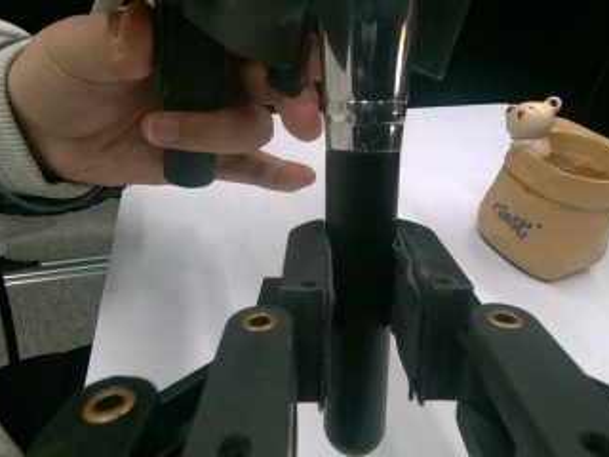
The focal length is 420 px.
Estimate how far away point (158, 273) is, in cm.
25.6
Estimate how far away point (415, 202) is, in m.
0.35
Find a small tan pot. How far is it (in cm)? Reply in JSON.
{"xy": [556, 198], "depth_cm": 24.4}
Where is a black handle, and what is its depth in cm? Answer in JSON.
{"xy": [191, 56], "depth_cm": 16.7}
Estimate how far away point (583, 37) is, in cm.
118.9
